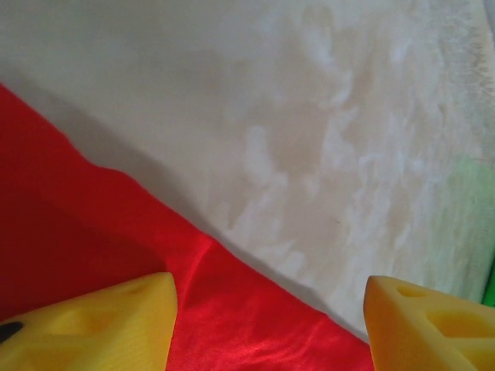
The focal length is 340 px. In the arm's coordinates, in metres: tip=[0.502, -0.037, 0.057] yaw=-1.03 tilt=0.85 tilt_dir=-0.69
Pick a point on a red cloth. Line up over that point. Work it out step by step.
Red cloth: pixel (84, 230)
Spot straight below the gripper: (201, 255)
Gap right in the image: about -0.034 m
Gap up in the image: about 0.018 m
Image right, in the arm's axes = (cos(yaw), sin(yaw)) = (cos(-1.03), sin(-1.03)) = (0.515, -0.857)
Image up, in the arm's axes = (-sin(yaw), cos(yaw)) = (0.857, 0.515)
Move = gap right * image right + gap up * image up = -0.034 * (0.515, -0.857) + 0.018 * (0.857, 0.515) = (-0.002, 0.038) m
Target = tip + move = (0.502, -0.037) + (-0.002, 0.038) = (0.500, 0.001) m
Distance to move = sqrt((-0.002)^2 + 0.038^2) = 0.038 m
Lined up to begin with (within 0.02 m)? 0.038 >= 0.02, so no
